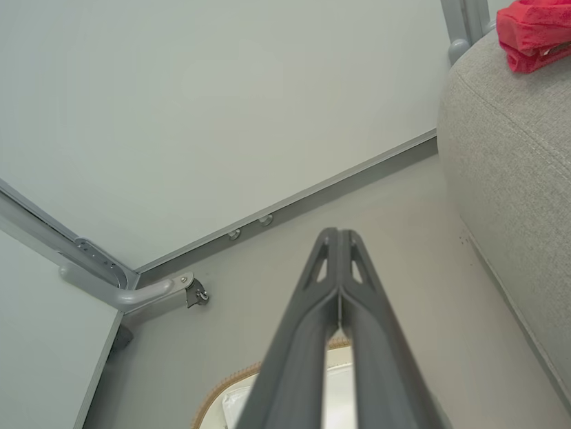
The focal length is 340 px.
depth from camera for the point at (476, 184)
308 mm
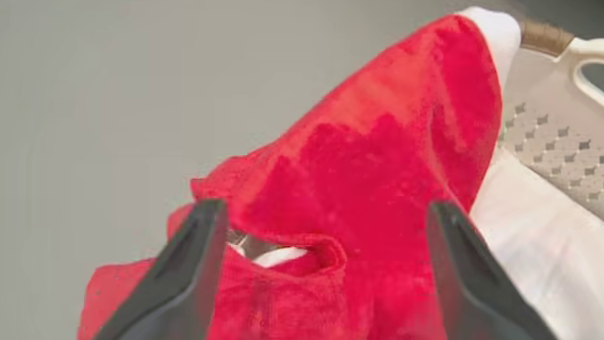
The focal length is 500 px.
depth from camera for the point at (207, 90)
366 mm
